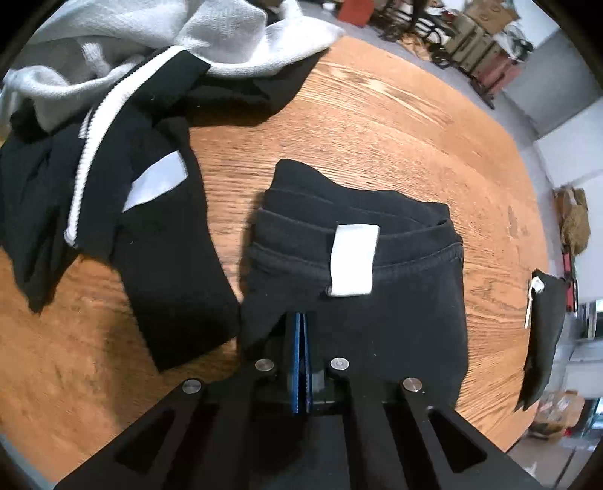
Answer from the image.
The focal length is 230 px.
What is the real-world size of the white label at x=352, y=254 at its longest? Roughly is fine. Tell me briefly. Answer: Roughly 2 inches.
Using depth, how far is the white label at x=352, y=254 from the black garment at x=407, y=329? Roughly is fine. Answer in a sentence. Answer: That's roughly 3 inches.
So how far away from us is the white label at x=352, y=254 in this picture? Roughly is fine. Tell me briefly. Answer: Close to 6 inches.
